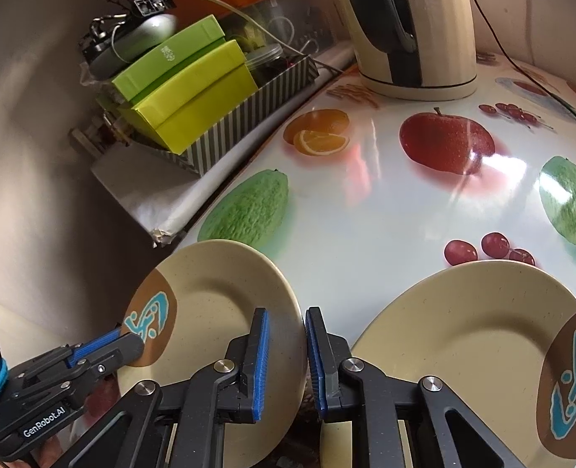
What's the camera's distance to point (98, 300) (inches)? approx. 31.6 inches
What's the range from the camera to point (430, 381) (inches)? approx. 2.5 inches
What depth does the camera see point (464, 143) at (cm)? approx. 15.9 centimetres
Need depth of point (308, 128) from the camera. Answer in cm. approx. 23.4 centimetres
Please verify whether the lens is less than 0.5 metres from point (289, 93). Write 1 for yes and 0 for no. 1
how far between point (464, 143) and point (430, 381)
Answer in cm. approx. 18.0 centimetres
